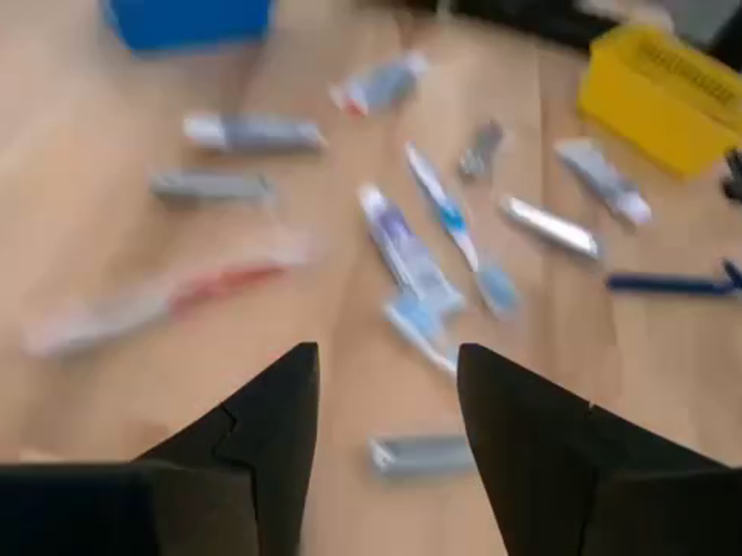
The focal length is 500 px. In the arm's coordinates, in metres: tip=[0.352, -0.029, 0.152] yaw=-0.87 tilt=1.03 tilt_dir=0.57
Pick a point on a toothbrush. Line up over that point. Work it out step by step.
Toothbrush: pixel (498, 291)
Spot straight below the gripper: (298, 531)
Offset right in the image ≈ 0.123 m
Offset up in the image ≈ 0.149 m
Image right, in the arm's axes = (cos(yaw), sin(yaw)) = (cos(-0.87), sin(-0.87)) = (0.645, -0.764)
Image up, in the arm's axes = (-sin(yaw), cos(yaw)) = (0.764, 0.645)
Move = offset right × image right + offset up × image up = 0.123 × (0.645, -0.764) + 0.149 × (0.764, 0.645) = (0.193, 0.002) m
Target = tip + move = (0.352, -0.029) + (0.193, 0.002) = (0.545, -0.027) m
Distance to move = √(0.193² + 0.002²) = 0.193 m
Lined up already (within 0.02 m)? 0.193 ≥ 0.02, so no
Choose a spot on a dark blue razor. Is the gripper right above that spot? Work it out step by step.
Dark blue razor: pixel (625, 280)
Spot straight below the gripper: (298, 531)
Offset right in the image ≈ 0.227 m
Offset up in the image ≈ 0.173 m
Image right, in the arm's axes = (cos(yaw), sin(yaw)) = (cos(-0.87), sin(-0.87)) = (0.645, -0.764)
Image up, in the arm's axes = (-sin(yaw), cos(yaw)) = (0.764, 0.645)
Move = offset right × image right + offset up × image up = 0.227 × (0.645, -0.764) + 0.173 × (0.764, 0.645) = (0.279, -0.062) m
Target = tip + move = (0.352, -0.029) + (0.279, -0.062) = (0.631, -0.091) m
Distance to move = √(0.279² + (-0.062)²) = 0.286 m
Lined up (within 0.02 m)? 0.286 ≥ 0.02, so no
